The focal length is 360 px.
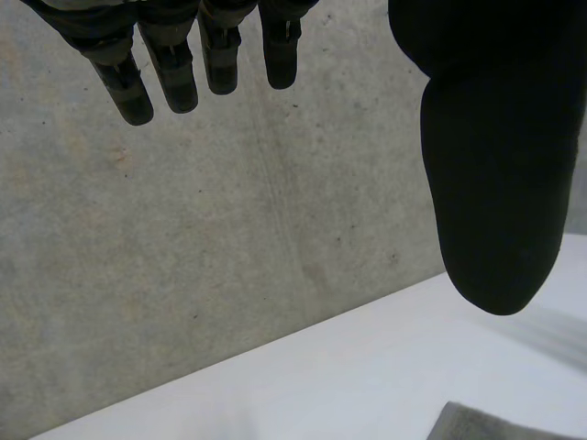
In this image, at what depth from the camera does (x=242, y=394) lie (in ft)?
1.868

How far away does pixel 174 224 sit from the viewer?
634 mm

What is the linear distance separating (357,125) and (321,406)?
513mm

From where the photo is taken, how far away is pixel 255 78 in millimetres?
653

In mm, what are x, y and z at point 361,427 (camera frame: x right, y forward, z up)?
(82, 434, -249)

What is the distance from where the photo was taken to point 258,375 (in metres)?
0.610

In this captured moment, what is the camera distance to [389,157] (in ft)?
2.465

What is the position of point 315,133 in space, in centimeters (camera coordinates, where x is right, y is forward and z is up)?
(4.0, 69.7, 17.4)

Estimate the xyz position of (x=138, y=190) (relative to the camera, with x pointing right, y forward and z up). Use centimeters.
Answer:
(-26.6, 61.1, 5.6)

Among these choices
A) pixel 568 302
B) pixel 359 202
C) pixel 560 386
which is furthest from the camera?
pixel 359 202

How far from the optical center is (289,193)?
0.693 meters

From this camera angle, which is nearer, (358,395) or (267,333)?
(358,395)

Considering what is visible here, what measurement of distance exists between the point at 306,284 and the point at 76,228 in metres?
0.421

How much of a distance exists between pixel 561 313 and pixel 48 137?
2.776 feet

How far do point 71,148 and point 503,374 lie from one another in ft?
2.321

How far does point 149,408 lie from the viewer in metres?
0.596

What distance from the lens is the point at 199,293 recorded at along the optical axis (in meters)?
0.659

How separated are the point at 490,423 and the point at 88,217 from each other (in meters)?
0.631

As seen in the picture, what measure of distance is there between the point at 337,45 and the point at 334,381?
0.605 m

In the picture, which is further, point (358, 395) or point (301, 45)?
point (301, 45)

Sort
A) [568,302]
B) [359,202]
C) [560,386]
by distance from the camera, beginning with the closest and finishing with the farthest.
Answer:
1. [560,386]
2. [568,302]
3. [359,202]

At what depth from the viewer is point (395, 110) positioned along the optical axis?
745 mm

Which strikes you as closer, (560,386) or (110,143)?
(560,386)
